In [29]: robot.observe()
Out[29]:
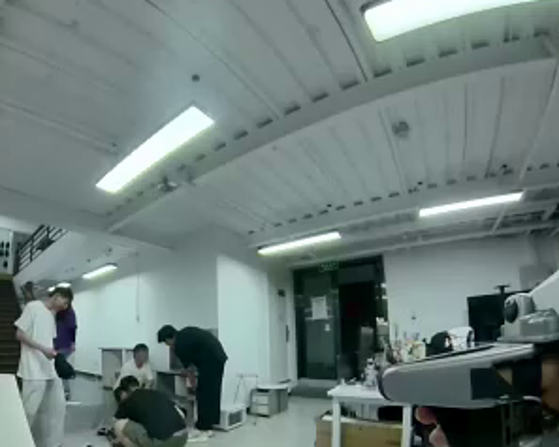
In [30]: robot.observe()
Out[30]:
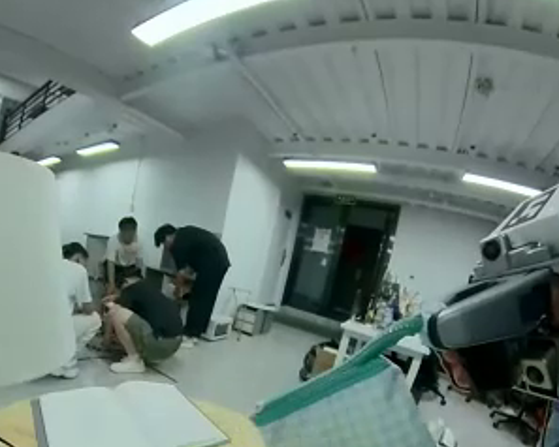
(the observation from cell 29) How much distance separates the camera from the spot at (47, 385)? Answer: 1.65 metres
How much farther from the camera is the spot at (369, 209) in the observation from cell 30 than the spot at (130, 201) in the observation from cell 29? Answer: 2.48 metres
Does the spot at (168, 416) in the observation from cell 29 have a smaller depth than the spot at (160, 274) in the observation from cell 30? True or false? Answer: True
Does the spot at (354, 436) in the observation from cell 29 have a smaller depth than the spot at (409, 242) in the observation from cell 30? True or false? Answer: True
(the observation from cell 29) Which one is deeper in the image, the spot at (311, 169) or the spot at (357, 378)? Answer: The spot at (311, 169)
